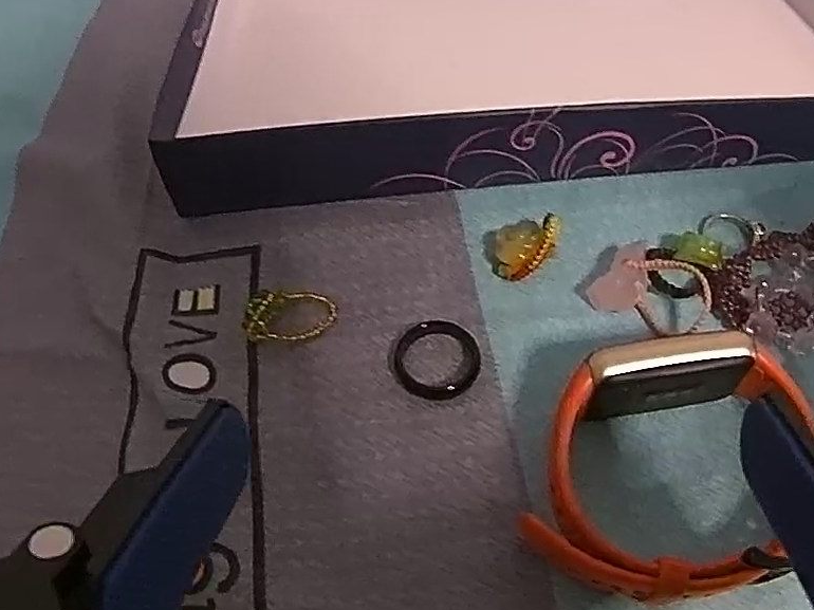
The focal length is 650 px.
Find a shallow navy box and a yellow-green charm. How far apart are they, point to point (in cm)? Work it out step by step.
Shallow navy box: pixel (553, 162), depth ≈ 20.3 cm
Yellow-green charm: pixel (520, 245), depth ≈ 18.5 cm
Offset in the image plane ≈ 2.8 cm
Depth offset = 20.3 - 18.5 = 1.8 cm
Total distance = sqrt(offset in the image plane^2 + depth offset^2) = sqrt(2.8^2 + 1.8^2) = 3.3 cm
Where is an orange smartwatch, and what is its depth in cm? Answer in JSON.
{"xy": [665, 465], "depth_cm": 14.7}
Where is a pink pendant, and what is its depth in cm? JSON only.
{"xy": [618, 283], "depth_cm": 18.3}
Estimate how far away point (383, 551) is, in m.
0.129
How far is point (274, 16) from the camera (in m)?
0.274
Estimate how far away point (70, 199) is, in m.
0.194
